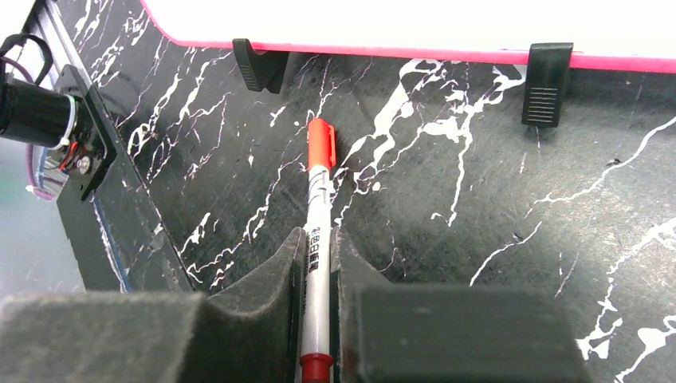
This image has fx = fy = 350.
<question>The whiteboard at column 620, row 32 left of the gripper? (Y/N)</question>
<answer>N</answer>
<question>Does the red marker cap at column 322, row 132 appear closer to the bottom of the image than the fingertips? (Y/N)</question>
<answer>N</answer>
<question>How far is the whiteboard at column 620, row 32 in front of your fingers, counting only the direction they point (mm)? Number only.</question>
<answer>27</answer>
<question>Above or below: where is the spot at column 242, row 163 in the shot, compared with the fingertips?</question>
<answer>above</answer>
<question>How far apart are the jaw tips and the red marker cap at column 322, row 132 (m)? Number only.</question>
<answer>0.067</answer>
